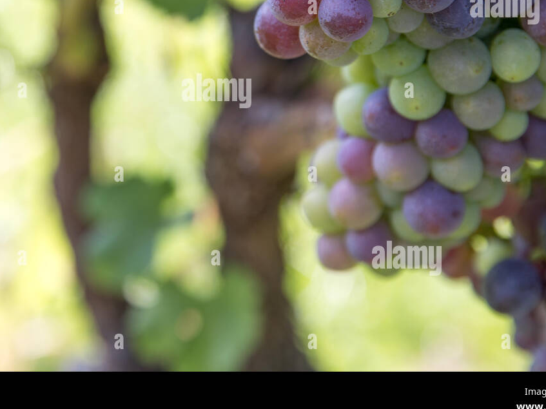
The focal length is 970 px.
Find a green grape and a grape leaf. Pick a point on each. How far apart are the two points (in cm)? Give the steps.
Green grape: pixel (460, 66), depth: about 23.8 cm
Grape leaf: pixel (200, 326), depth: about 64.6 cm
Difference across the image: about 16.6 cm
Depth difference = 64.6 - 23.8 = 40.8 cm
Total distance = sqrt(difference across the image^2 + depth difference^2) = sqrt(16.6^2 + 40.8^2) = 44.0 cm
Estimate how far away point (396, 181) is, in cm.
25.7
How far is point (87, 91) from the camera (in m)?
0.689
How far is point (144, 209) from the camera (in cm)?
64.1
